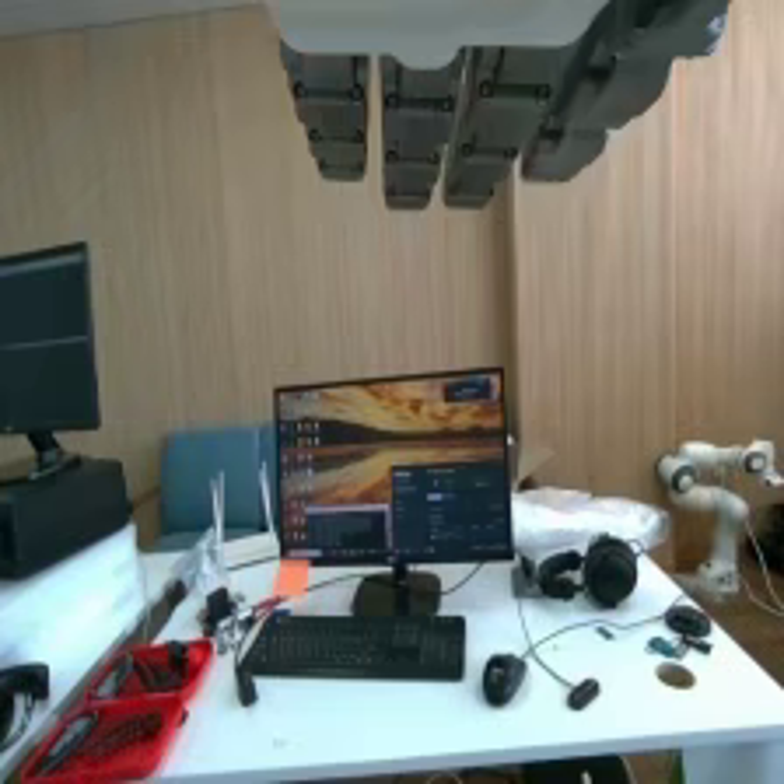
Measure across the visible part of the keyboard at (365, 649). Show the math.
True span ≈ 42.5 cm
Endpoints: (250, 649), (463, 649)
Span in the image = 463 - 250 = 213 px
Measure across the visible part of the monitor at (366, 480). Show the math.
True span ≈ 51.5 cm
Endpoints: (280, 487), (507, 469)
Span in the image = √((507 - 280)² + (487 - 469)²) = 228 px
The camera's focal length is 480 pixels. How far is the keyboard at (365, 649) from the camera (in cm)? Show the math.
Distance from the camera = focal length × true span / span in the image = 480 × 42.5 / 213 = 95.8 cm
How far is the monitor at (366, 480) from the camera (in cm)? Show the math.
Distance from the camera = focal length × true span / span in the image = 480 × 51.5 / 228 = 108.4 cm
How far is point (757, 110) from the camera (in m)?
2.441
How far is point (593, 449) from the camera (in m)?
2.482
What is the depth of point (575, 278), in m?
2.425
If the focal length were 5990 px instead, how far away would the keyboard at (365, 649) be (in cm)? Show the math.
Distance from the camera = focal length × true span / span in the image = 5990 × 42.5 / 213 = 1195.2 cm
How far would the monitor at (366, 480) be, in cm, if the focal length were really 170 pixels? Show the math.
Distance from the camera = focal length × true span / span in the image = 170 × 51.5 / 228 = 38.4 cm
